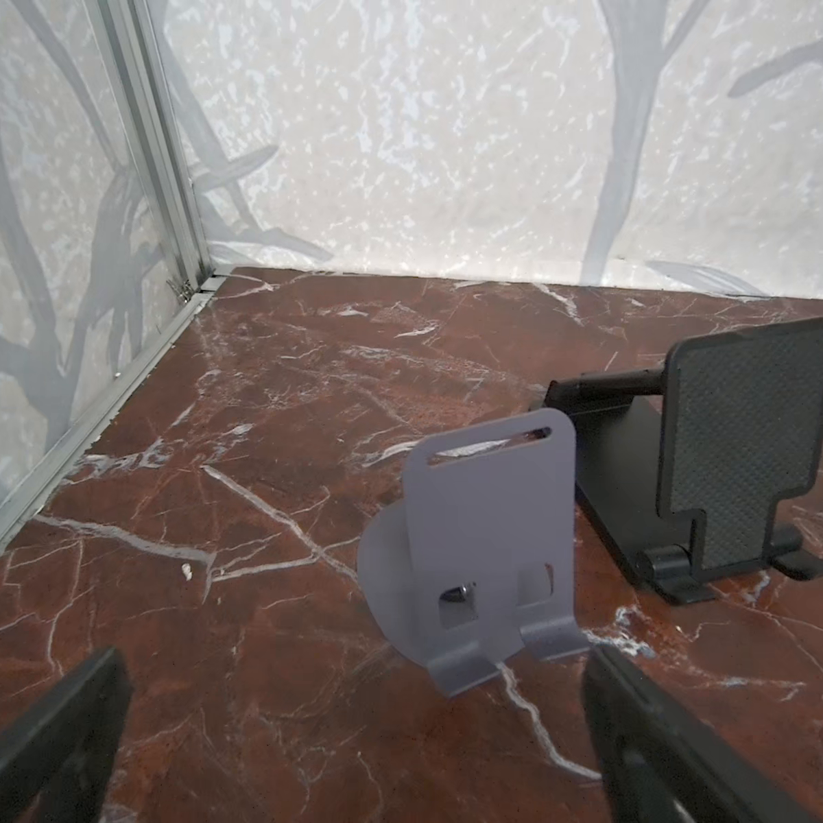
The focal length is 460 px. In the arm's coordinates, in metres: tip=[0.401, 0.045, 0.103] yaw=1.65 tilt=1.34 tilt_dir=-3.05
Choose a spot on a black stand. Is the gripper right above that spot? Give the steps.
Black stand: pixel (712, 464)
Going straight down, the gripper lands at: (368, 804)
Error right in the image ≈ 0.137 m
Error up in the image ≈ 0.081 m
Image right, in the arm's axes = (cos(yaw), sin(yaw)) = (cos(1.65), sin(1.65)) = (-0.079, 0.997)
Image up, in the arm's axes = (-sin(yaw), cos(yaw)) = (-0.997, -0.079)
Move = error right * image right + error up * image up = 0.137 * (-0.079, 0.997) + 0.081 * (-0.997, -0.079) = (-0.092, 0.130) m
Goal = tip + move = (0.401, 0.045) + (-0.092, 0.130) = (0.309, 0.175) m
Distance to move = sqrt((-0.092)^2 + 0.130^2) = 0.159 m
Lined up (within 0.02 m)? 0.159 >= 0.02, so no
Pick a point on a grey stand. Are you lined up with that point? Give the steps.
Grey stand: pixel (465, 555)
Going straight down, the gripper lands at: (368, 804)
Error right in the image ≈ 0.036 m
Error up in the image ≈ 0.048 m
Image right, in the arm's axes = (cos(yaw), sin(yaw)) = (cos(1.65), sin(1.65)) = (-0.079, 0.997)
Image up, in the arm's axes = (-sin(yaw), cos(yaw)) = (-0.997, -0.079)
Move = error right * image right + error up * image up = 0.036 * (-0.079, 0.997) + 0.048 * (-0.997, -0.079) = (-0.051, 0.032) m
Goal = tip + move = (0.401, 0.045) + (-0.051, 0.032) = (0.350, 0.077) m
Distance to move = sqrt((-0.051)^2 + 0.032^2) = 0.060 m
Lined up (within 0.02 m)? 0.060 >= 0.02, so no
